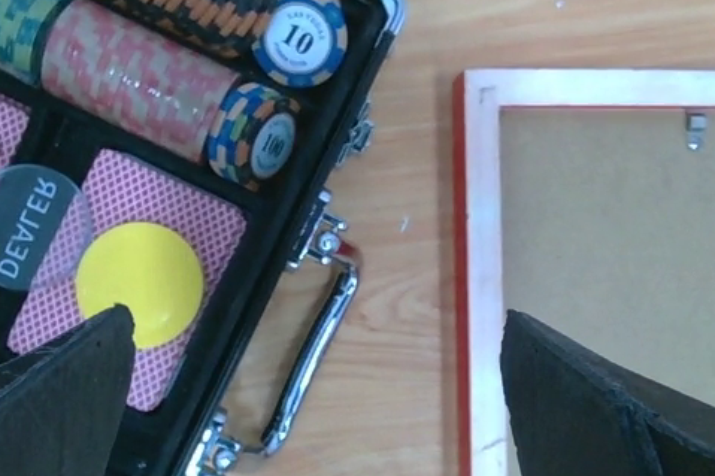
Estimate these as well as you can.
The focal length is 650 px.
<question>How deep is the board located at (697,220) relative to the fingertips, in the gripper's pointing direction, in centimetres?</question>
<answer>11.5 cm or so.</answer>
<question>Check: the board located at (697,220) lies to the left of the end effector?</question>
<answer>no</answer>
